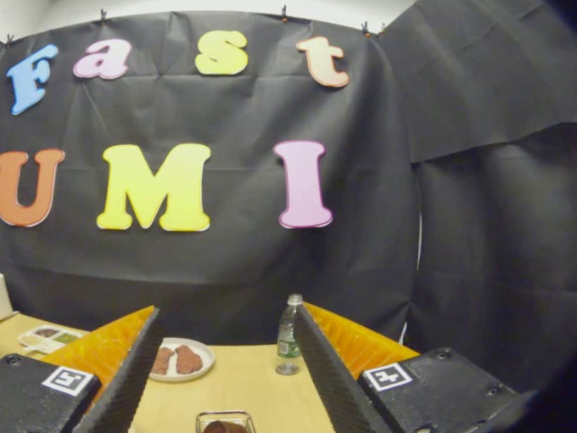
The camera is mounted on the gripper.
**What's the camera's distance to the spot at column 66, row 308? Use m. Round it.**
In camera coordinates, the spot at column 66, row 308 has a depth of 0.61 meters.

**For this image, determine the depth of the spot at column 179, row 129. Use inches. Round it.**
The range from the camera to the spot at column 179, row 129 is 30 inches.

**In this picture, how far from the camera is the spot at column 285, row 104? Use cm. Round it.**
Relative to the camera, the spot at column 285, row 104 sits at a depth of 84 centimeters.

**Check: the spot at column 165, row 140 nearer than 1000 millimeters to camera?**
yes

